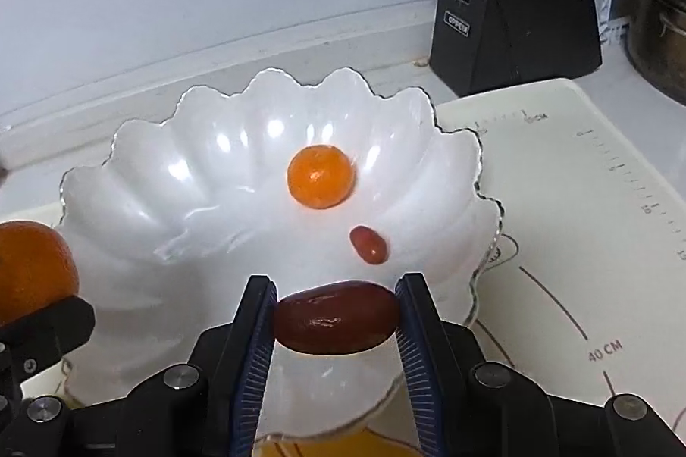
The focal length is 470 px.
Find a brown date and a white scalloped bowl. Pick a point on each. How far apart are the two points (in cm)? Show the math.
Brown date: pixel (350, 315), depth ≈ 10.9 cm
White scalloped bowl: pixel (190, 210), depth ≈ 34.6 cm
Gap across the image ≈ 11.4 cm
Depth gap = 34.6 - 10.9 = 23.7 cm
Distance = √(gap across the image² + depth gap²) = √(11.4² + 23.7²) = 26.3 cm
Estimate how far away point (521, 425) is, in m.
0.060
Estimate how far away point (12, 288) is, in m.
0.127
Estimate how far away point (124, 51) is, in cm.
42.6
